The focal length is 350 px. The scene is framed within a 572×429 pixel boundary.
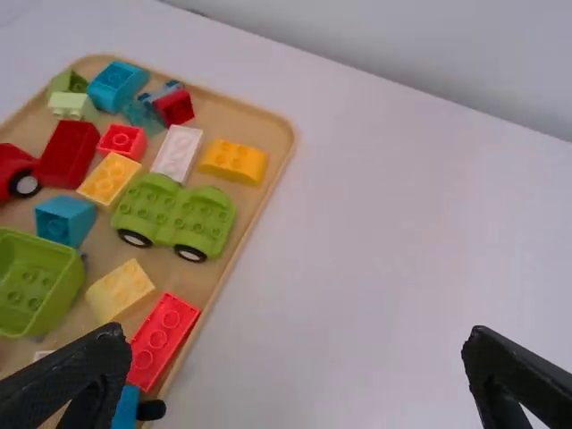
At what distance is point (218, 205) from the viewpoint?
29.4 centimetres

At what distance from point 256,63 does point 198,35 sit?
8.9 cm

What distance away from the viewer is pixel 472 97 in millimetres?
426

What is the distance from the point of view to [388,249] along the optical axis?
0.318 m

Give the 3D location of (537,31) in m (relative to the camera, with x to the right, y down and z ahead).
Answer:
(0.245, -0.188, 0.348)

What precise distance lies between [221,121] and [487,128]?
0.991 feet

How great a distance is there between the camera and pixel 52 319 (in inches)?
9.65

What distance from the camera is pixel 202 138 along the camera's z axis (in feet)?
1.138

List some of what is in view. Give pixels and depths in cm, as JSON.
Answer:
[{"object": "blocks", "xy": [164, 336], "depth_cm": 25.6}]

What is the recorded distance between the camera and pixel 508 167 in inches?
14.75

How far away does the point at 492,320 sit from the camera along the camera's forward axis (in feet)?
0.966

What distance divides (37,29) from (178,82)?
20.9 centimetres

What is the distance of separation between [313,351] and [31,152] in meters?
0.322

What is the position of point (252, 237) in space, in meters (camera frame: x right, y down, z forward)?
(-0.037, 0.017, 0.313)

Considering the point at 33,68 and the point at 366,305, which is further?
the point at 33,68

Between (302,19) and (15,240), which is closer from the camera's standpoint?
(15,240)

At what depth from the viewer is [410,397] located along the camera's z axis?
262mm

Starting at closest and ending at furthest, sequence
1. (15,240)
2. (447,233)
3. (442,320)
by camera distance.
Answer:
(15,240)
(442,320)
(447,233)
